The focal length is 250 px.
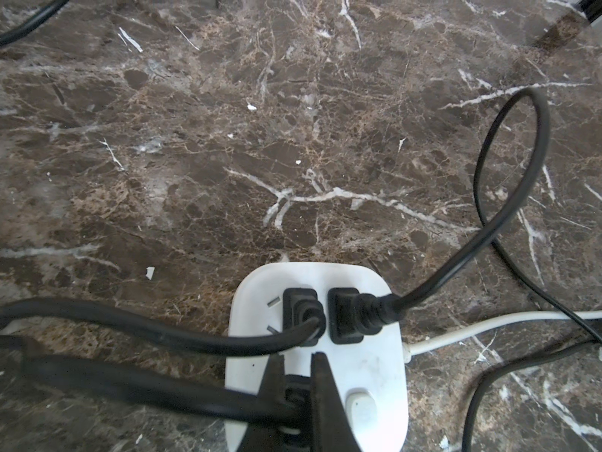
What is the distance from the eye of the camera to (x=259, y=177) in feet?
0.613

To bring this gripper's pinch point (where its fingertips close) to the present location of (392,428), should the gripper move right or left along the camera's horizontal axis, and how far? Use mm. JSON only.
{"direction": "right", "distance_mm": 49}

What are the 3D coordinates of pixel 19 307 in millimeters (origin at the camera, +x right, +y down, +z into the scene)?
(-148, 40, 129)

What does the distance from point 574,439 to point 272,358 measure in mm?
257

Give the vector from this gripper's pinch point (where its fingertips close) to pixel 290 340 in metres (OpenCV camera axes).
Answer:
(-0.002, -0.003, 0.016)

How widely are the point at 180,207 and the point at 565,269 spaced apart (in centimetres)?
33.6

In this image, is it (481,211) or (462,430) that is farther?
(481,211)

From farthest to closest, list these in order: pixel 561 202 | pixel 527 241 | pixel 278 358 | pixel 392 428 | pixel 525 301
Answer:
pixel 561 202 → pixel 527 241 → pixel 525 301 → pixel 392 428 → pixel 278 358

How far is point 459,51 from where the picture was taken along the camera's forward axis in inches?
11.75

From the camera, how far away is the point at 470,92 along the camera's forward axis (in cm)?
28.0

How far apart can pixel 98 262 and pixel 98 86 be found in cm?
12.0

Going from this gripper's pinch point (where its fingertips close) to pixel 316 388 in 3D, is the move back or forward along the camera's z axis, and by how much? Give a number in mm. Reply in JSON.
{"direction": "back", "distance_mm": 20}

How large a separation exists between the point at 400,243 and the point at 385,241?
0.013 meters

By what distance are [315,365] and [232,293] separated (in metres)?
0.089

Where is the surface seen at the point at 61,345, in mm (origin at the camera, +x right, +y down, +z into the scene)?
(-127, 59, 130)

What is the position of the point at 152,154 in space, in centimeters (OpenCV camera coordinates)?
(-10.2, -4.6, 17.1)

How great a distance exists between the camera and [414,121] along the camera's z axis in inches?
9.67

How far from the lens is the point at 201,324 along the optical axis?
0.150m

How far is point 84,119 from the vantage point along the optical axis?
16.6 centimetres

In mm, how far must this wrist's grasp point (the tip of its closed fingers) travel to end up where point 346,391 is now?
51

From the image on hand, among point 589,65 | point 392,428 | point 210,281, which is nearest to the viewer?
point 392,428

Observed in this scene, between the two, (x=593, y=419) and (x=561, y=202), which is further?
(x=561, y=202)

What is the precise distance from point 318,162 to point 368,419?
159 mm

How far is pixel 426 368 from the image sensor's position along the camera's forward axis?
178 millimetres

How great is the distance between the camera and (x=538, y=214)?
25.2cm

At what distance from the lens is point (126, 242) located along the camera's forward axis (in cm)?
15.2

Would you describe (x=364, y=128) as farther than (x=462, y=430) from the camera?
Yes
